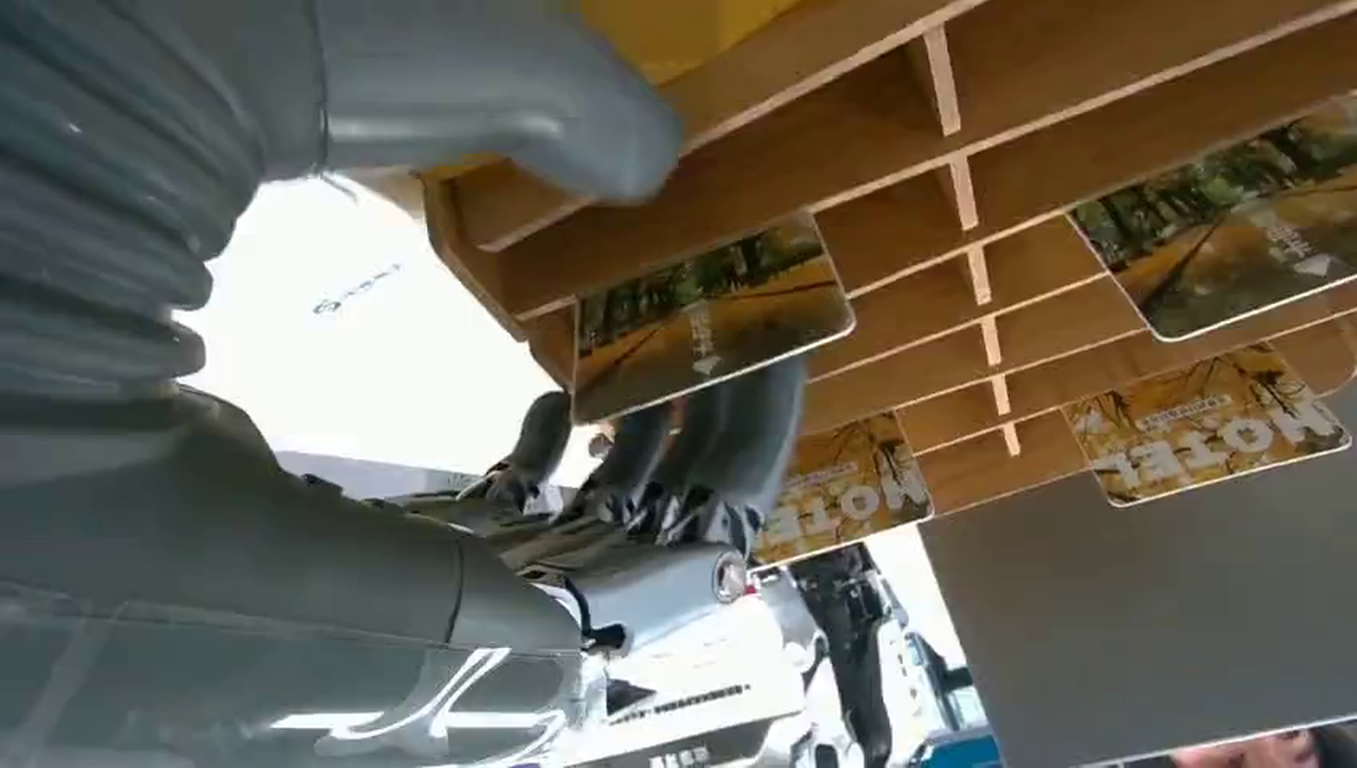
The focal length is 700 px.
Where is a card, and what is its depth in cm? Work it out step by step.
Pixel: (722, 312)
Opposite edges: (575, 370), (834, 270)
Span in the image = √((834 - 575)² + (370 - 270)²) = 278 px
Real span ≈ 5.4 cm
Depth = focal length · real span / span in the image = 700 · 5.4 / 278 = 13.6 cm
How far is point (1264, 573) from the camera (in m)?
0.267
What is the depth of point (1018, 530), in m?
0.311
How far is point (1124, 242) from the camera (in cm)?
14.1
